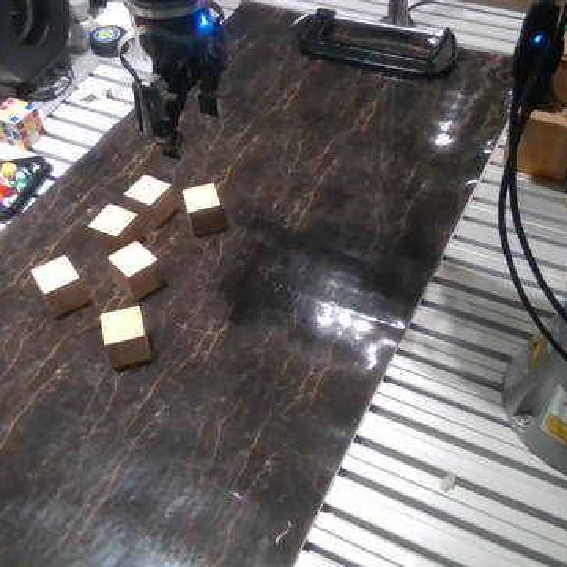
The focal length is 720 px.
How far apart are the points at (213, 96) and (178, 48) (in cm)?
12.8
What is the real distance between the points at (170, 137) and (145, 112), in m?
0.050
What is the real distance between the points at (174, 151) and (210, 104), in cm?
9.1
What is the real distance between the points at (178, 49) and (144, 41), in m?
0.039
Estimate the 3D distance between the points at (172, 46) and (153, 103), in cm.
5.9
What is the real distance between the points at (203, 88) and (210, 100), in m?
0.015
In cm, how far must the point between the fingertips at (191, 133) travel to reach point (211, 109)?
4.4
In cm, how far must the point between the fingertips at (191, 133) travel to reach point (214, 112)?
4.4
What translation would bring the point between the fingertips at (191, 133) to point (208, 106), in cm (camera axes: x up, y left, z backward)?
3.6, -1.8, -1.9
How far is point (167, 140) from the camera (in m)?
0.786
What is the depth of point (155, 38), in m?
0.716
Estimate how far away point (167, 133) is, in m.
0.781
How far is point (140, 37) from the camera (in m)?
0.730
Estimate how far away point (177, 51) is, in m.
0.723
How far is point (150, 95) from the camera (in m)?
0.728
